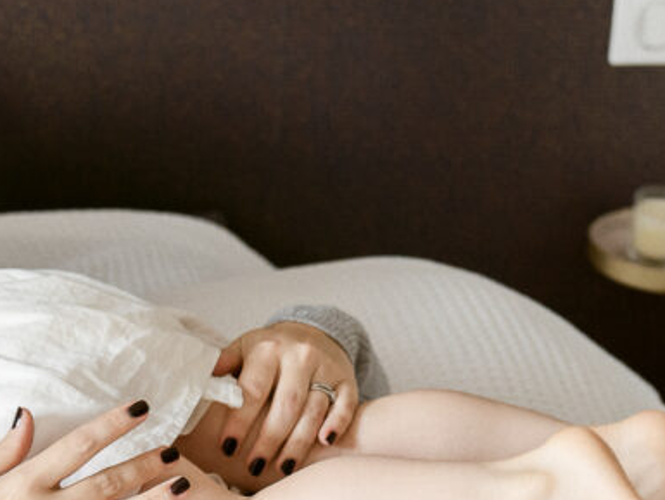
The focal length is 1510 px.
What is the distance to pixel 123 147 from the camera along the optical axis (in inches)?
81.7

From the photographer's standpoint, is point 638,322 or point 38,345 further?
point 638,322

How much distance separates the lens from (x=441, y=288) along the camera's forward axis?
1.77 meters

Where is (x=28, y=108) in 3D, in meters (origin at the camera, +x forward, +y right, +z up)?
(2.01, -0.41, 0.19)

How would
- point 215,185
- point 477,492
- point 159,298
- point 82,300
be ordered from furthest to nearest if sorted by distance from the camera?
point 215,185, point 159,298, point 82,300, point 477,492

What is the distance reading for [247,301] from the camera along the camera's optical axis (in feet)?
5.42

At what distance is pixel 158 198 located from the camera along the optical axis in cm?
212

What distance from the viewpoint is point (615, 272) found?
2086 millimetres

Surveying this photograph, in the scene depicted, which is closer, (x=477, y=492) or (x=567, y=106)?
(x=477, y=492)

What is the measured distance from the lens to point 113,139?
81.3 inches

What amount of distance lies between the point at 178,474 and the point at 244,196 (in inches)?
40.8

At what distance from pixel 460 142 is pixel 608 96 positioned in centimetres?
22

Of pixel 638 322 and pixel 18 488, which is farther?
pixel 638 322

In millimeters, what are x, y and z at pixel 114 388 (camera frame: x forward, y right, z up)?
(1180, -171, -109)

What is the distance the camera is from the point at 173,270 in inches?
72.2

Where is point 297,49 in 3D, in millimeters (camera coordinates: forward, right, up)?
(2075, -48, 269)

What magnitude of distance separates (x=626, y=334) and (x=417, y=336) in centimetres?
76

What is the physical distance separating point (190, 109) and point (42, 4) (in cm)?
25

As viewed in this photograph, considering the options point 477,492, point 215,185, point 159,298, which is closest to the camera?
point 477,492

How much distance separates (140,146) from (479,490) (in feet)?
3.79

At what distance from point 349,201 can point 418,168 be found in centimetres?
11

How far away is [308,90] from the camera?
210 centimetres

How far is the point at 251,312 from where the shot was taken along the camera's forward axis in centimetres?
163
